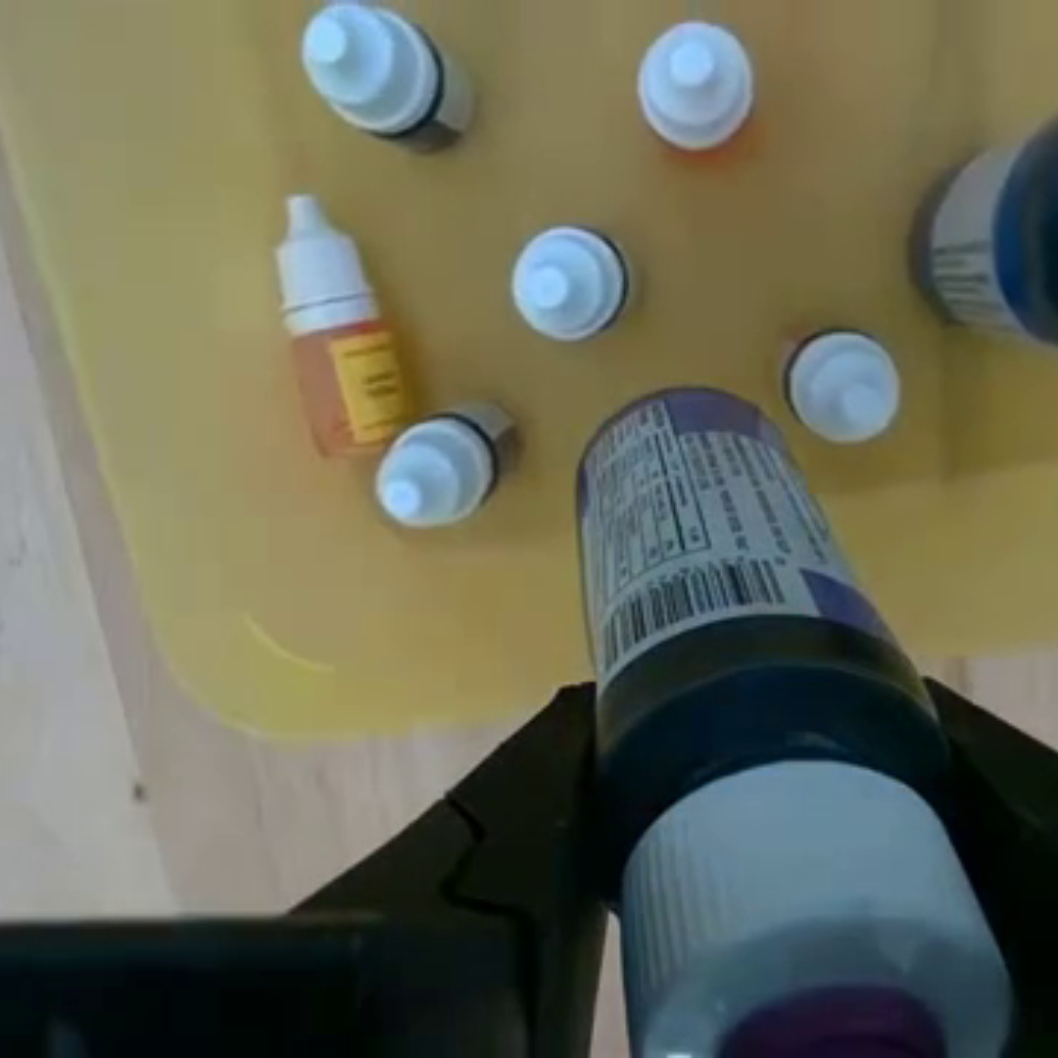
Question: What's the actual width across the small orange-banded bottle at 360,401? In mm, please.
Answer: 17 mm

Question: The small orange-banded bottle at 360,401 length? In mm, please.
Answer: 49 mm

